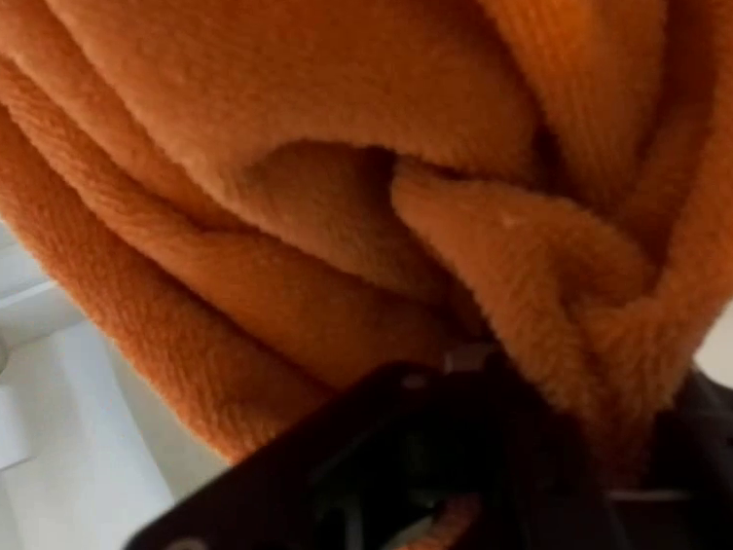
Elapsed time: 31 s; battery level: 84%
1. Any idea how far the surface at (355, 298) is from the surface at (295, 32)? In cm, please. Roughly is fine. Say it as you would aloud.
five centimetres
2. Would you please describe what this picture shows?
A fuzzy orange cloth hangs in thick folds close to the camera, with dark gripper parts at the bottom and a blurry pale background at the edges.
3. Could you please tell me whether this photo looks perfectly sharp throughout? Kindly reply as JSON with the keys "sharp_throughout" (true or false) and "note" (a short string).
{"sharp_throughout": false, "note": "The image is somewhat soft, and the dark parts at the bottom are blurry with little detail."}
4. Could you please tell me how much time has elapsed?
31 seconds.
